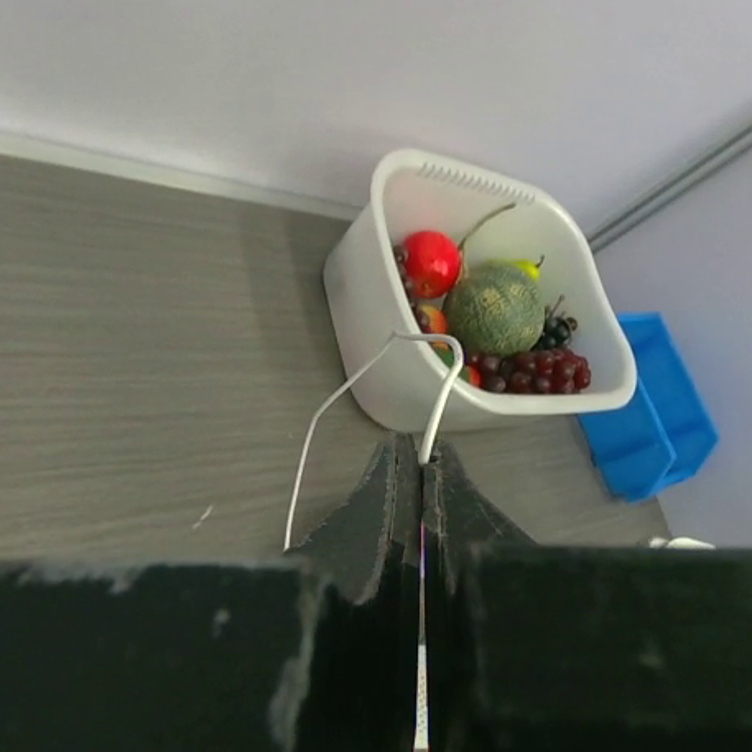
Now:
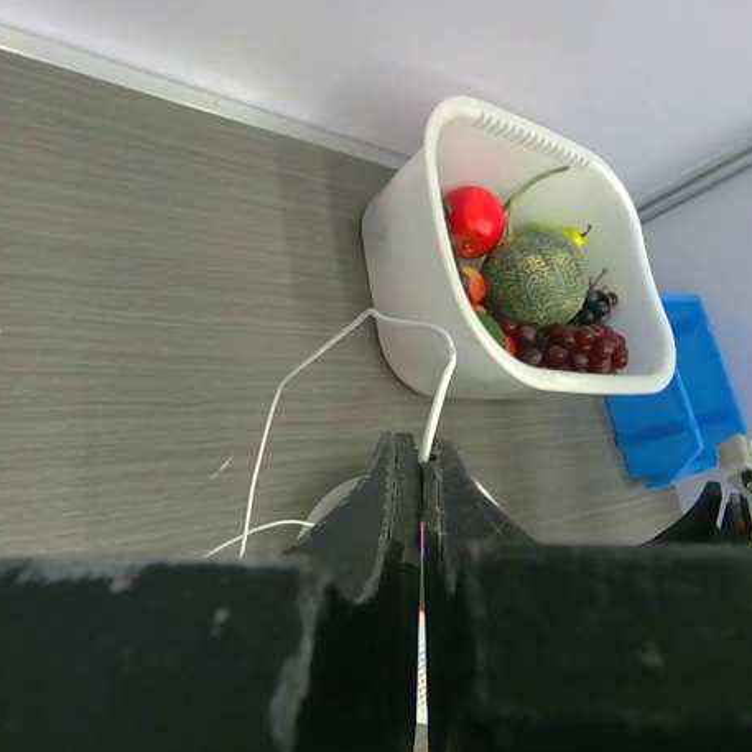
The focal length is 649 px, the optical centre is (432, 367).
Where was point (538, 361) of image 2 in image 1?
[502, 388]
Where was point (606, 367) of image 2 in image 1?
[569, 388]
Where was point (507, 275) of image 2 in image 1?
[466, 310]
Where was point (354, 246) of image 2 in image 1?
[318, 296]
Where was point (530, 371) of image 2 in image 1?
[495, 398]
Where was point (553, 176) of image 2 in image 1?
[502, 214]
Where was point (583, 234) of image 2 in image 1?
[537, 265]
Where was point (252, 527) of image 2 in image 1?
hidden
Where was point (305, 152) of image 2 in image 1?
[264, 214]
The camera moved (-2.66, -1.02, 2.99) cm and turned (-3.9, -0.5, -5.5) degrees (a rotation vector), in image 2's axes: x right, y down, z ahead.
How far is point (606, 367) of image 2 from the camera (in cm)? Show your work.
In image 1: (569, 388)
Lens distortion: small
Corrected for the turn = (569, 388) rotated by (3.9, 0.5, 5.5) degrees = (574, 357)
Parallax in x = 574 − 606 = -32 px
Pixels from centre = 574 − 432 = 142 px
Depth = (focal length × move right − pixels from centre × move ahead) / parallax = (649 × (-2.66) − 142 × 2.99) / (-32) = (-1726.34 − 424.58) / (-32) = -2150.92 / (-32) = 67.2 cm
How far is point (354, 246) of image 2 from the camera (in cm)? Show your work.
In image 1: (318, 296)
Lens distortion: small
Corrected for the turn = (318, 296) rotated by (3.9, 0.5, 5.5) degrees = (332, 241)
Parallax in x = 332 − 354 = -22 px
Pixels from centre = 332 − 432 = -100 px
Depth = (focal length × move right − pixels from centre × move ahead) / parallax = (649 × (-2.66) − (-100) × 2.99) / (-22) = (-1726.34 − (-299)) / (-22) = -1427.34 / (-22) = 64.9 cm
